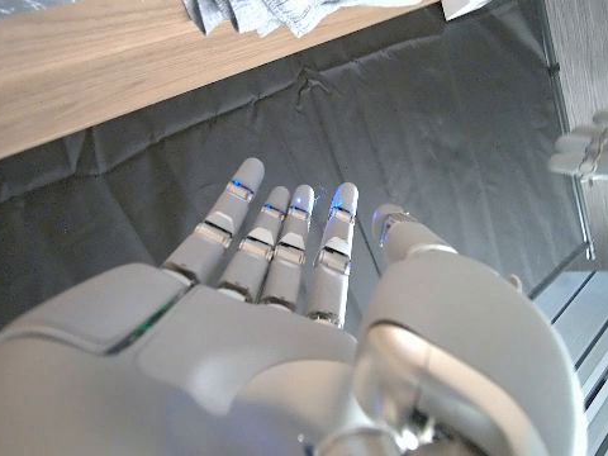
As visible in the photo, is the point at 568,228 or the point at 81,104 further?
the point at 568,228

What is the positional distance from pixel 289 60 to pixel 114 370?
0.609 meters

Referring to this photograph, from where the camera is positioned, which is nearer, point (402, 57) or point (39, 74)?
point (39, 74)

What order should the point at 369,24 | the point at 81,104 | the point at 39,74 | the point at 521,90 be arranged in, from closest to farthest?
the point at 39,74 → the point at 81,104 → the point at 369,24 → the point at 521,90

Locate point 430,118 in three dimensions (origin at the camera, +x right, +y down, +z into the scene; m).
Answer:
(0.315, -0.252, 0.710)

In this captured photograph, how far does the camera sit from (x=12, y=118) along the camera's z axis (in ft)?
1.033

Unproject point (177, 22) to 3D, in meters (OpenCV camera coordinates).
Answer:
(-0.138, -0.207, 0.311)

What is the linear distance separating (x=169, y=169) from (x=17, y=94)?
20.6cm

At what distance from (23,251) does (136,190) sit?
16.7 cm

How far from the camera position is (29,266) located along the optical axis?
406 mm

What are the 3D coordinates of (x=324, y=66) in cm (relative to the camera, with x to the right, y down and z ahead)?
(4.3, -31.1, 59.3)

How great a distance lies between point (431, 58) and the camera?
0.710 metres

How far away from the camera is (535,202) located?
0.885 m

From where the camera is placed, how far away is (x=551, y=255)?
920 mm

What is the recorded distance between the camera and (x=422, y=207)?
700 mm

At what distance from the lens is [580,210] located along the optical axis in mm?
987

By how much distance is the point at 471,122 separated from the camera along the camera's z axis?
2.527 ft

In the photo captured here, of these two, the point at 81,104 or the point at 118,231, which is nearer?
the point at 81,104

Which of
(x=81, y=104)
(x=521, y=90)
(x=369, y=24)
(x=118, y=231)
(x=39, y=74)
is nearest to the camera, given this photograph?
(x=39, y=74)

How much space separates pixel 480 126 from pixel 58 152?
3.094ft

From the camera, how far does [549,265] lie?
3.000 ft

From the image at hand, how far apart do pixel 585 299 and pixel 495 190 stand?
4.564ft

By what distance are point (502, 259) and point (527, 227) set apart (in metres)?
0.147
